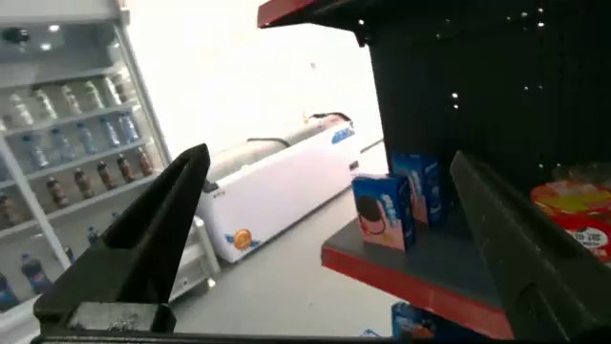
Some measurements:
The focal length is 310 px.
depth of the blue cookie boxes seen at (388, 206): 21.8 inches
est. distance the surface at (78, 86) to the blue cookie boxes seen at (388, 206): 74.8 inches
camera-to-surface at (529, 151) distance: 22.6 inches
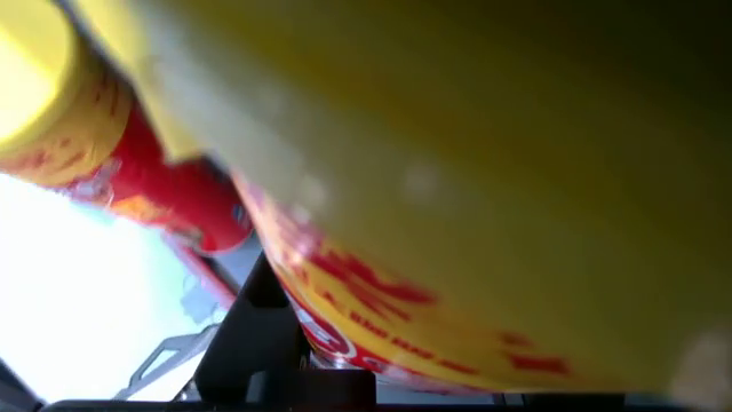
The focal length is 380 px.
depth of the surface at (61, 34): 5.9 inches
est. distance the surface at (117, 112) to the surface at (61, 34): 1.3 inches
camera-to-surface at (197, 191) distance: 9.9 inches
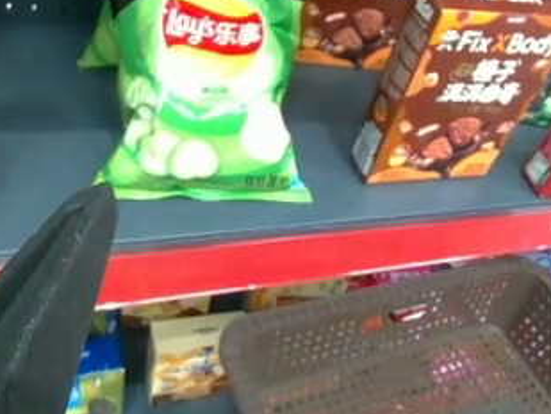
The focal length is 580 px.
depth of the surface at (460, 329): 24.4 inches
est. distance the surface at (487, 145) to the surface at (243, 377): 11.9 inches
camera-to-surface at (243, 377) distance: 17.6 inches
